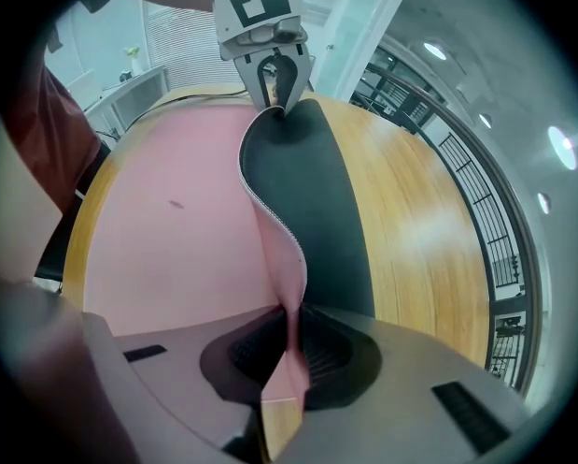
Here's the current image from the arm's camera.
The range from the camera to the mat seen at (179, 227) is 134 millimetres.
Checking pixel (385, 234) against pixel (167, 243), the one with less depth is pixel (167, 243).
The camera sees pixel (423, 262) at a depth of 173 millimetres.
The distance from the camera to pixel (407, 172) comes out to 251 millimetres.
The image puts pixel (294, 209) at a depth of 147 millimetres.
A straight line from pixel (407, 172) to the mat seen at (179, 227) would be 429 millimetres long.
The straight-line distance between pixel (269, 185) and pixel (162, 232) is 134 millimetres.
